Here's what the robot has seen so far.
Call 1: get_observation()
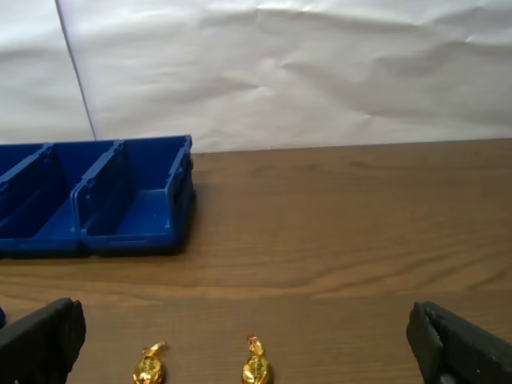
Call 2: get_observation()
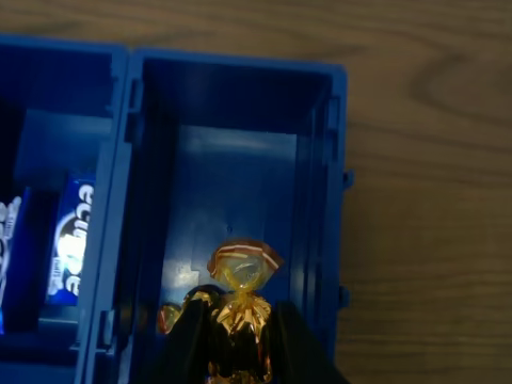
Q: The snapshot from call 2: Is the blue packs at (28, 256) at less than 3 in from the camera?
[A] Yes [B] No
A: [B]
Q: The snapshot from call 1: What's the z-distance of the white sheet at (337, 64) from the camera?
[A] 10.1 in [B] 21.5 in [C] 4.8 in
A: [B]
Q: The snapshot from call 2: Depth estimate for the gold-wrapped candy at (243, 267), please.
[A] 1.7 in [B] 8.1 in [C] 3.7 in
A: [C]
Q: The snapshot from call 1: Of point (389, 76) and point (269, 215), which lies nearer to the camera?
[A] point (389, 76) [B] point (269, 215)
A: [B]
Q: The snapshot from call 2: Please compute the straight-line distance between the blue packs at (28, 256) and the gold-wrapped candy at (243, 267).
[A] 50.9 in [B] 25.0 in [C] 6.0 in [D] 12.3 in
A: [C]
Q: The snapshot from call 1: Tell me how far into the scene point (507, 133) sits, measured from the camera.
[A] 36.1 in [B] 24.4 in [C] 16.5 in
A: [B]
